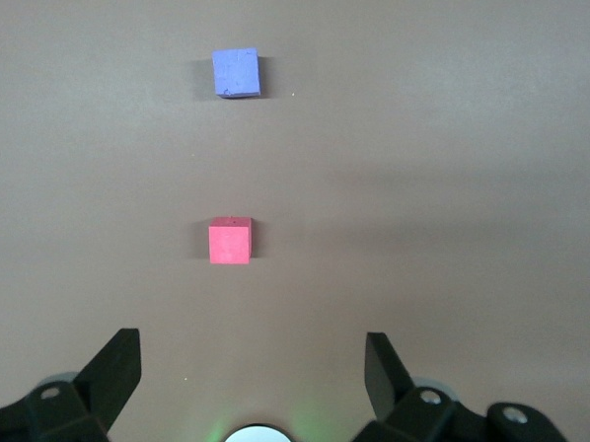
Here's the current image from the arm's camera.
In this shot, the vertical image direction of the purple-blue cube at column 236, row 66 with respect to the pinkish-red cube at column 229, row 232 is up.
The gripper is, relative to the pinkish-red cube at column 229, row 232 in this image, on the right.
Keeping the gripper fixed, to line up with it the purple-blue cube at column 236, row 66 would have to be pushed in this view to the right.
